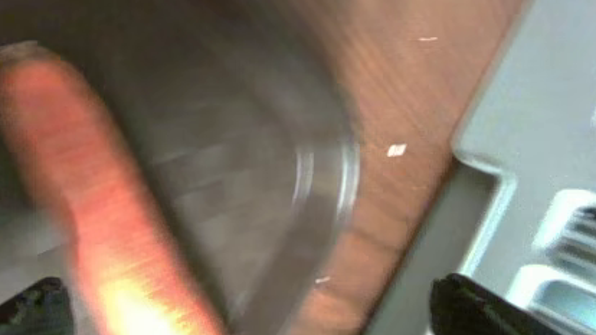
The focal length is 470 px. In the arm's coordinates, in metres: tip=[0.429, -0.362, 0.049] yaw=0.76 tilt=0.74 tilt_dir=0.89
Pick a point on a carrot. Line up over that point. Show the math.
Carrot: pixel (156, 321)
Spot straight below the gripper: (149, 227)
Offset right in the image ≈ -0.002 m
Offset up in the image ≈ -0.027 m
Image right, in the arm's axes = (cos(yaw), sin(yaw)) = (cos(0.76), sin(0.76)) = (0.725, 0.689)
Image up, in the arm's axes = (-sin(yaw), cos(yaw)) = (-0.689, 0.725)
Move = offset right · image right + offset up · image up = -0.002 · (0.725, 0.689) + (-0.027) · (-0.689, 0.725) = (0.017, -0.021) m
New position = tip + move = (0.429, -0.362) + (0.017, -0.021) = (0.446, -0.383) m
Length of the move = √(0.017² + (-0.021)²) = 0.027 m
Already lined up (within 0.02 m)? 0.027 ≥ 0.02, so no
